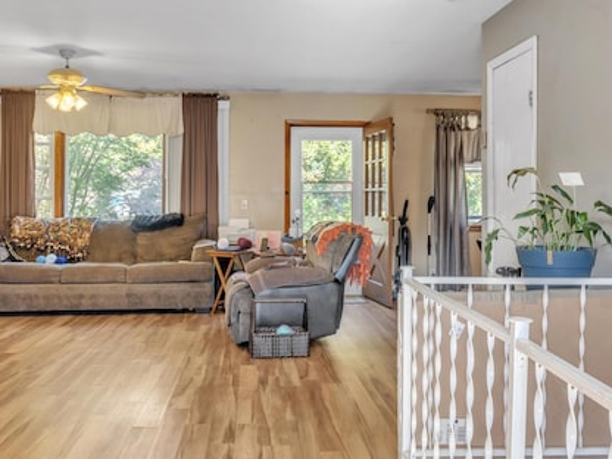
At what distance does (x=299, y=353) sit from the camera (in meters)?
4.17

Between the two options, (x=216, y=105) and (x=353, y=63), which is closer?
(x=353, y=63)

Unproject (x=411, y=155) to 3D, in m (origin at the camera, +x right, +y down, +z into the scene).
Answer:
(1.25, -0.89, 6.77)

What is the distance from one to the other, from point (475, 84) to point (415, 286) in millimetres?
4670

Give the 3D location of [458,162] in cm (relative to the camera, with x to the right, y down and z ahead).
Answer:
(178, -79, 667)

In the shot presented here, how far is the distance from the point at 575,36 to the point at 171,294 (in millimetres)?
4159

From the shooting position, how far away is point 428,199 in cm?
675

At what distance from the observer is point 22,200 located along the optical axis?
248 inches

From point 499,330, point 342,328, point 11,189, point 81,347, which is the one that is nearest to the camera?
point 499,330

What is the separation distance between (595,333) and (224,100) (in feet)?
16.8

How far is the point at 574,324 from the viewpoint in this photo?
2.37m

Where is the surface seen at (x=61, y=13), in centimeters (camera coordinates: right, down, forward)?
(-170, -150, 388)

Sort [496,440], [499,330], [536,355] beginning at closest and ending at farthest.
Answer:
[536,355] → [499,330] → [496,440]

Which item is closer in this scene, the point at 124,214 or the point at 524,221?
the point at 524,221

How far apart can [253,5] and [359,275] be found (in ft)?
7.35

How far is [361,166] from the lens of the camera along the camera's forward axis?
6953 millimetres

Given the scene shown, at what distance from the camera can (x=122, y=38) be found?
14.7ft

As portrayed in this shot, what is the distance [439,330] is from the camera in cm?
197

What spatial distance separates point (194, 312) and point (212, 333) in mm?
908

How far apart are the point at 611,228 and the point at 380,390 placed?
1576 mm

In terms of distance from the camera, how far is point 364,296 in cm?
683

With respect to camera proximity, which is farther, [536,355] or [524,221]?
[524,221]

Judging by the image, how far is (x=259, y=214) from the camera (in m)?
6.76
